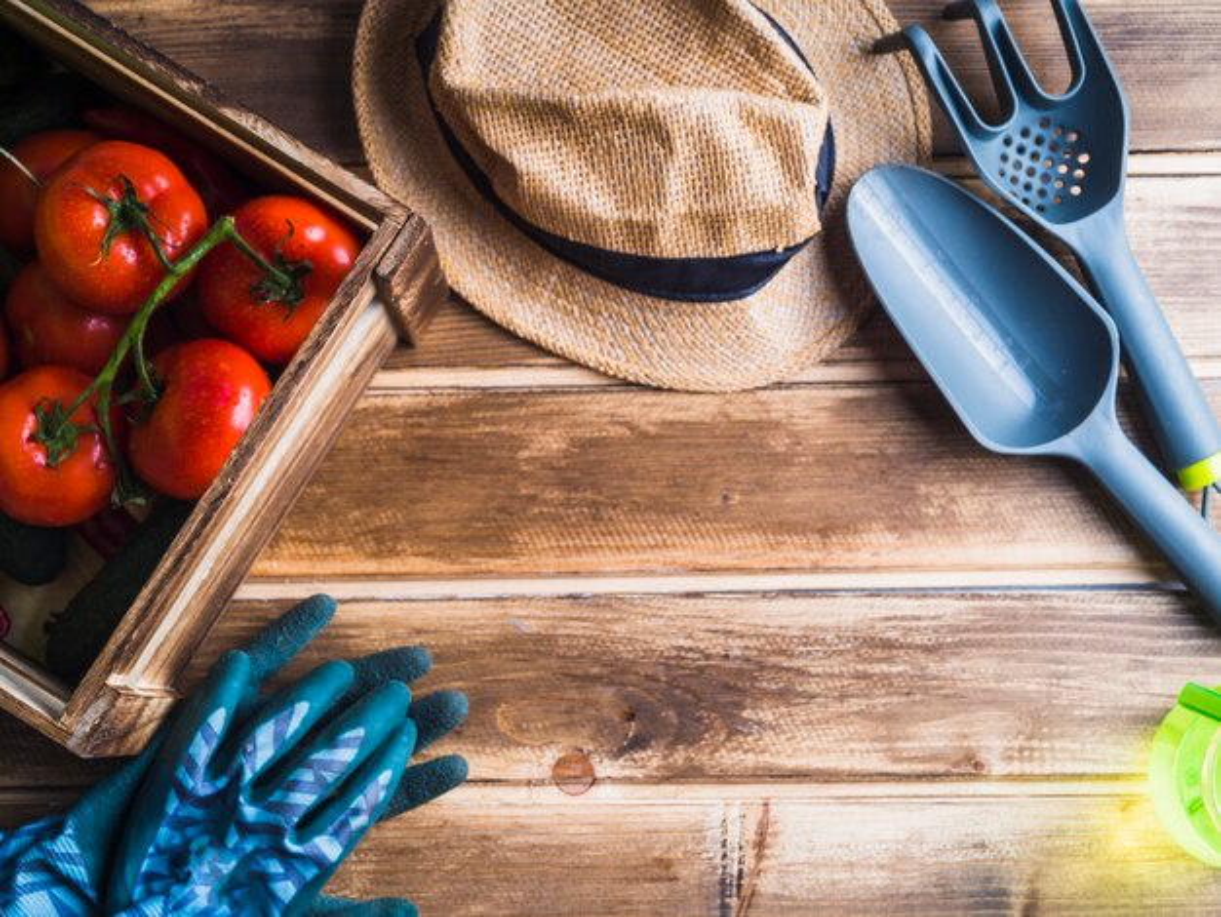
1. Estimate how far the navy blue hat band at pixel (627, 264) lies from the green tomato stem at pixel (137, 342) in the physical scene.
~23.2 centimetres
2. In terms of distance to the camera, which is greater: the green tomato stem at pixel (137, 342) or the spot at pixel (876, 297)?
the spot at pixel (876, 297)
3. Please compute the straight-line distance between the spot at pixel (408, 734) and the tomato on the vine at pixel (116, 225).
~27.9 centimetres
4. Camera-to-tomato on the vine at pixel (116, 225) range?
~73.8 centimetres
5. How far into the scene is the navy blue hat band at pixel (627, 264), counting from the camera?
~82.9 centimetres
6. How far away from the viewer does the spot at pixel (408, 734) sit?
~84.5 centimetres
7. What's the camera's distance to the spot at pixel (673, 541)?
~87.8 centimetres
